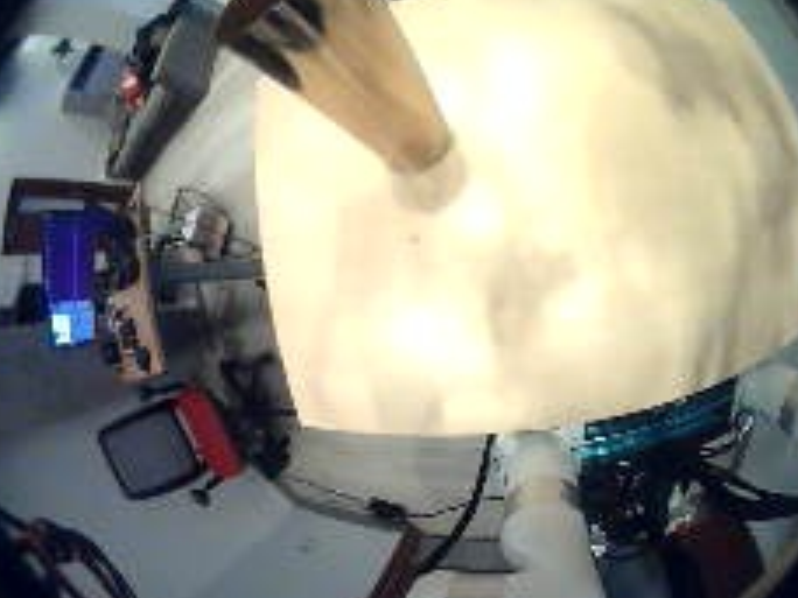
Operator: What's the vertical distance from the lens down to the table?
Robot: 33.7cm
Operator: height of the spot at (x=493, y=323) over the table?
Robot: 0.0cm
